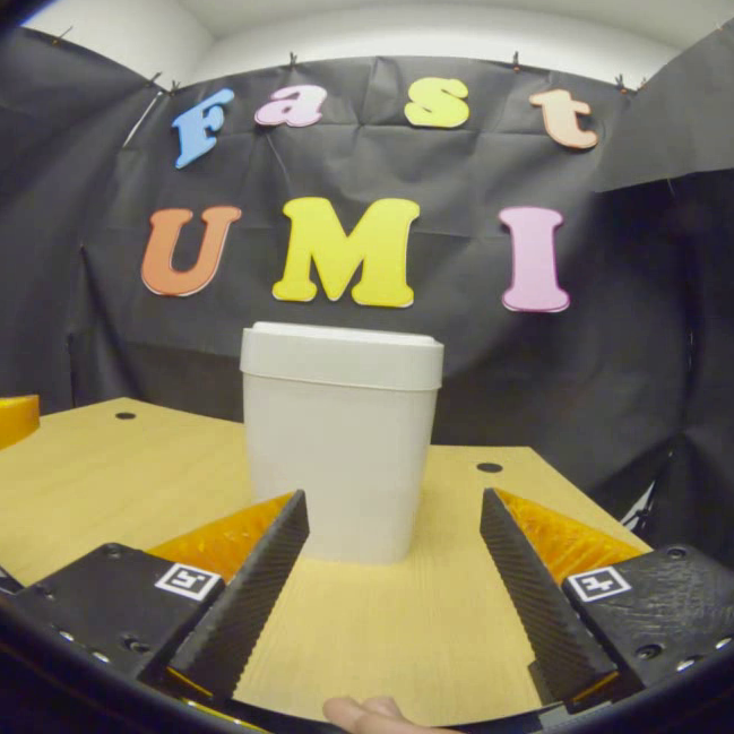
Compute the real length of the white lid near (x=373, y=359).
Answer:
approximately 18.4 centimeters
